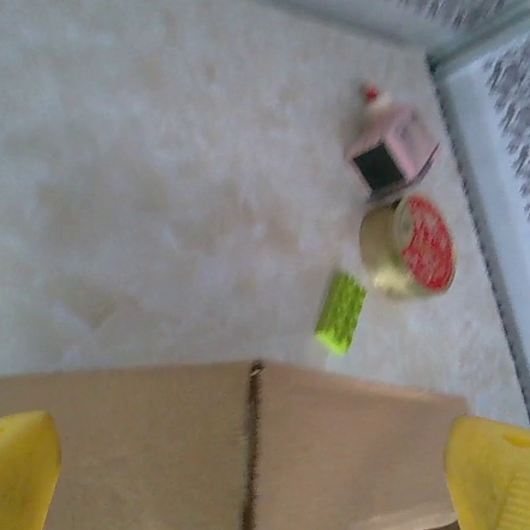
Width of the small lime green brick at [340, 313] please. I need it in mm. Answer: 33 millimeters
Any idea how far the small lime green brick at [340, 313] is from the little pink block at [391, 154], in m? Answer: 0.150 meters
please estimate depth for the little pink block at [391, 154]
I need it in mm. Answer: 419 millimeters
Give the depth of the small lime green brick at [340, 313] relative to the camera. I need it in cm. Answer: 38.7 centimeters
